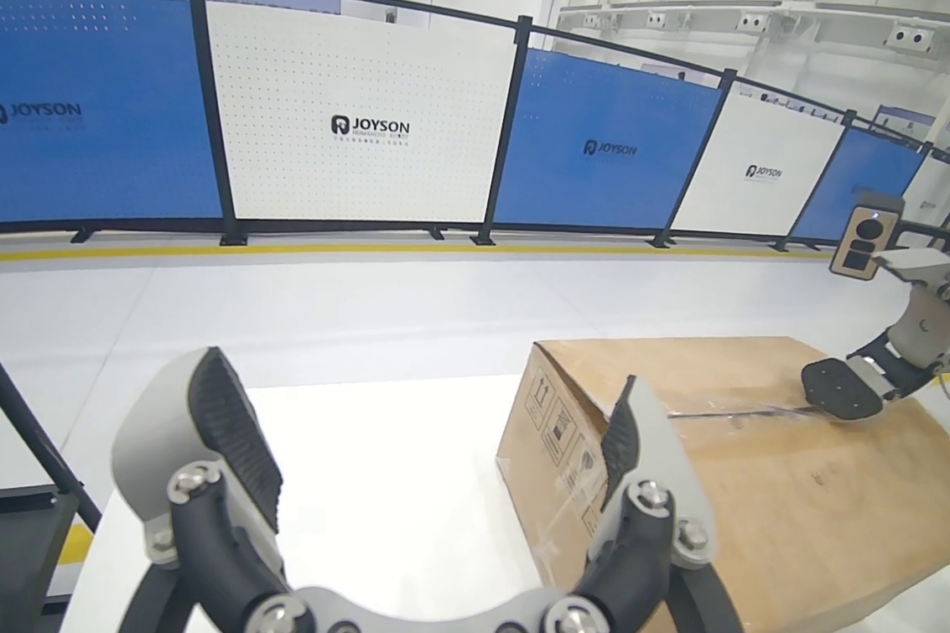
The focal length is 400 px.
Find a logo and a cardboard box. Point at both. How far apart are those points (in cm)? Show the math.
Logo: pixel (369, 130), depth ≈ 207.3 cm
Cardboard box: pixel (834, 517), depth ≈ 22.6 cm
Difference across the image ≈ 141.8 cm
Depth difference = 207.3 − 22.6 = 184.7 cm
Distance = √(difference across the image² + depth difference²) = √(141.8² + 184.7²) = 232.9 cm
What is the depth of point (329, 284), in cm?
196.3
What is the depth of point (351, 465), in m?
0.42
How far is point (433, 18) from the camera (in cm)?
194.5
